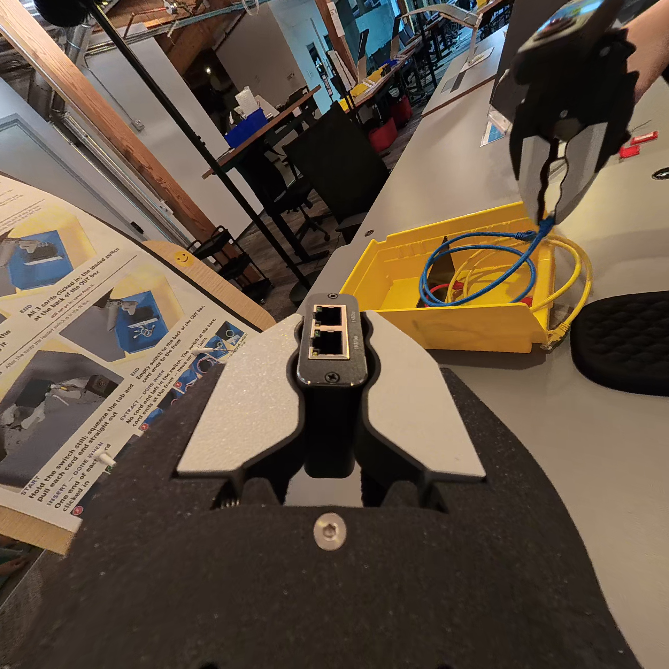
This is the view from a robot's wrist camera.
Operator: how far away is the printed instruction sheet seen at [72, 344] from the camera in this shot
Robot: Approximately 307 millimetres
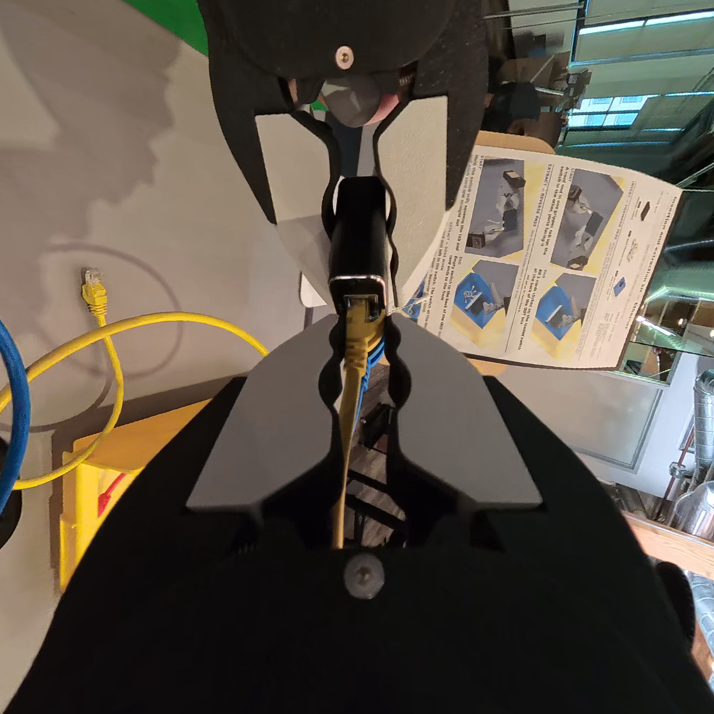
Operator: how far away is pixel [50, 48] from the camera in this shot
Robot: Approximately 244 millimetres
